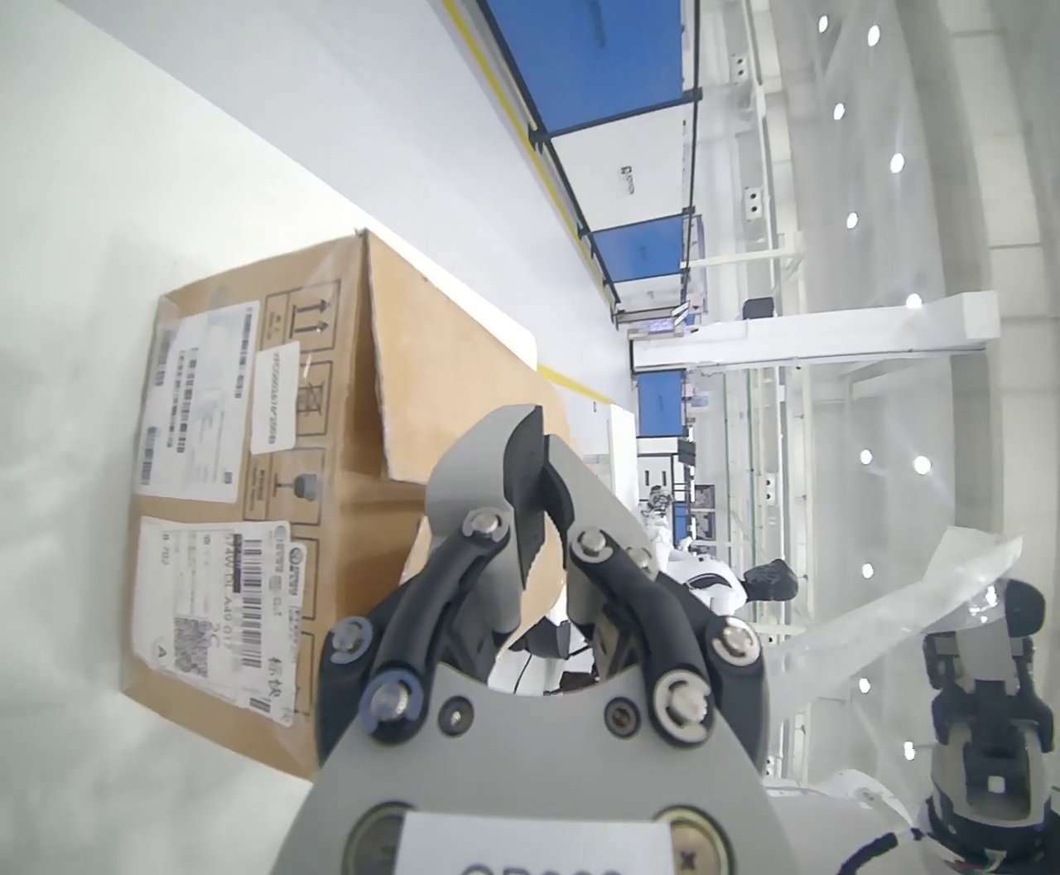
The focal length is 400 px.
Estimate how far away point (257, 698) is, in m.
0.160
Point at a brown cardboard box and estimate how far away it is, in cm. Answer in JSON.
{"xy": [399, 372], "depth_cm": 17.5}
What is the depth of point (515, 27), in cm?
194.6
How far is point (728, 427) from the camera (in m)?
6.762
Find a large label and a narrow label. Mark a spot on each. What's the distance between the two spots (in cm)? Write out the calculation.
Large label: pixel (193, 432), depth ≈ 19.7 cm
Narrow label: pixel (274, 414), depth ≈ 17.8 cm
Offset across the image ≈ 5.8 cm
Depth offset = 19.7 − 17.8 = 1.9 cm
Straight-line distance = √(offset across the image² + depth offset²) = √(5.8² + 1.9²) = 6.1 cm
